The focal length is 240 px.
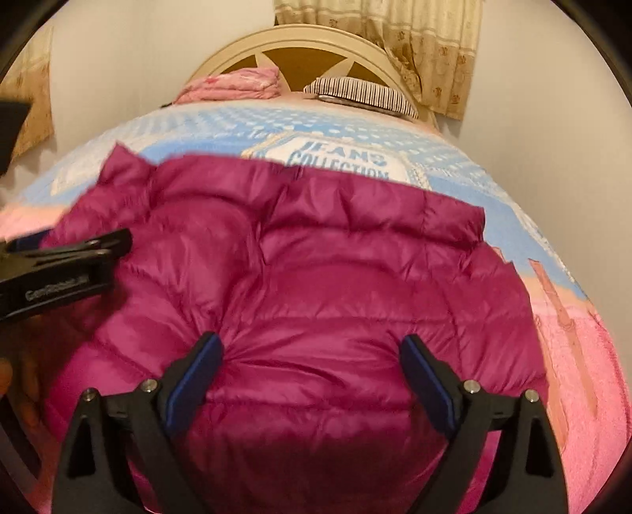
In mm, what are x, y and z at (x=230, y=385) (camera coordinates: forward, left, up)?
(99, 36, -53)

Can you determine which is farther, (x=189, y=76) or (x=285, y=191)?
(x=189, y=76)

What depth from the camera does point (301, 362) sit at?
0.359 feet

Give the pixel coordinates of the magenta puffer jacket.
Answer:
(336,285)

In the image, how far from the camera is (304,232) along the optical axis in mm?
175

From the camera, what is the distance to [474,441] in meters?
0.04

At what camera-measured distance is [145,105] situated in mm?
1335

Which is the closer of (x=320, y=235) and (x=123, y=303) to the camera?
(x=123, y=303)

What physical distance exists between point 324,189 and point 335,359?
121 millimetres

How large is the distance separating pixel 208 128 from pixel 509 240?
69.2 cm

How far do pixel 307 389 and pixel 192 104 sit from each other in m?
1.32

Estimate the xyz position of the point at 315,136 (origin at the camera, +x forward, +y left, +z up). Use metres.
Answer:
(0.481, -0.014, 0.294)

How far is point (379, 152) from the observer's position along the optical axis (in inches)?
17.98

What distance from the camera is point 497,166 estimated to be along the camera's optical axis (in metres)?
1.33

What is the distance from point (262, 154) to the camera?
36.2 cm

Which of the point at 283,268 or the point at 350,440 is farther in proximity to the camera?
the point at 283,268

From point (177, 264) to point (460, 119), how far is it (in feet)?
6.10

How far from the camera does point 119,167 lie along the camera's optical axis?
157mm
